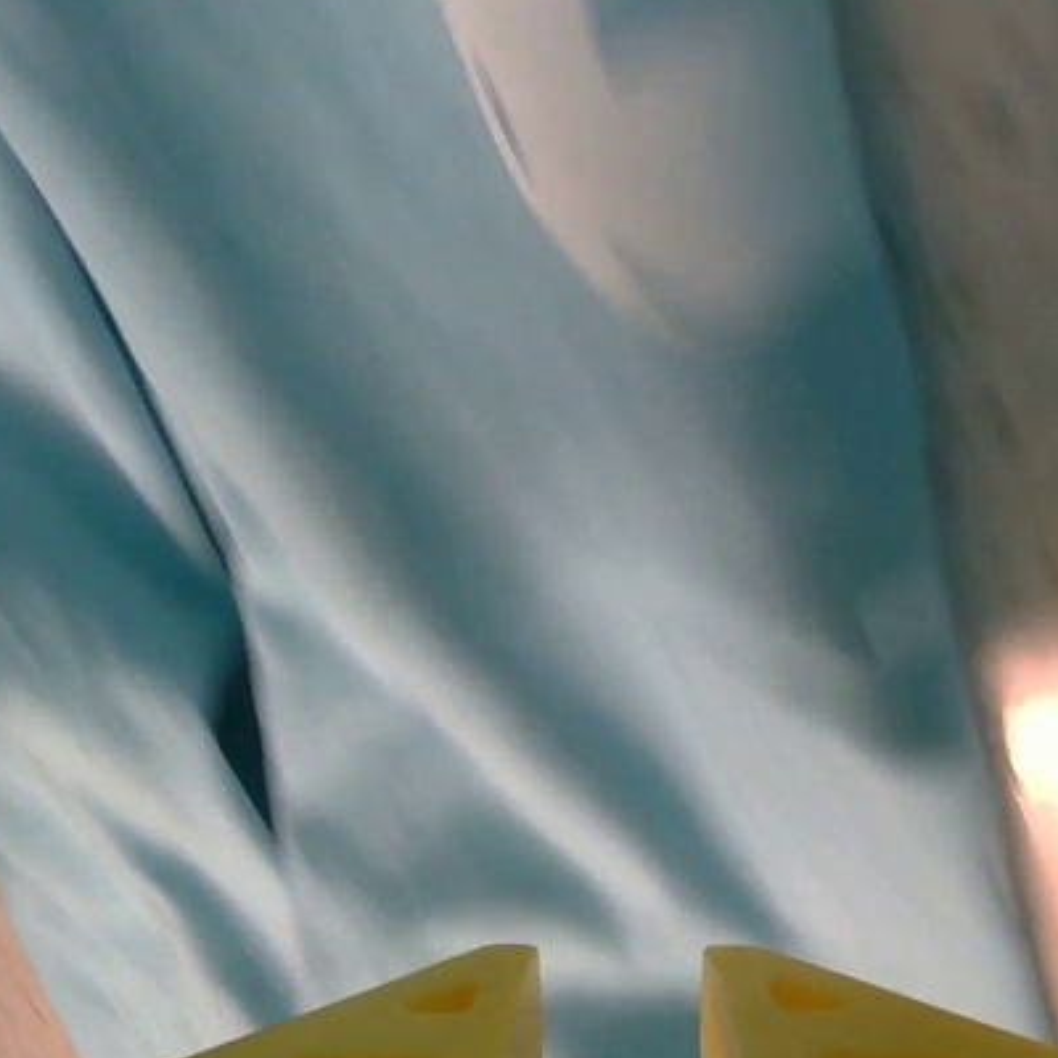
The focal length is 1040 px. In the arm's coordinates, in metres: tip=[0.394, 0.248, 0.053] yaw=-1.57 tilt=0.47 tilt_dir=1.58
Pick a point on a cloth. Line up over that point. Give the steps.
Cloth: at (345, 482)
Going straight down, the gripper lands at: (761, 775)
Error right in the picture ≈ -0.053 m
Error up in the picture ≈ 0.030 m
Picture right, in the arm's axes = (cos(yaw), sin(yaw)) = (cos(-1.57), sin(-1.57)) = (0.001, -1.000)
Picture up, in the arm's axes = (-sin(yaw), cos(yaw)) = (1.000, 0.001)
Move = error right × picture right + error up × picture up = -0.053 × (0.001, -1.000) + 0.030 × (1.000, 0.001) = (0.030, 0.053) m
New position = tip + move = (0.394, 0.248) + (0.030, 0.053) = (0.424, 0.301) m
Length of the move = √(0.030² + 0.053²) = 0.061 m
Lined up to begin with (within 0.02 m)? 0.061 ≥ 0.02, so no
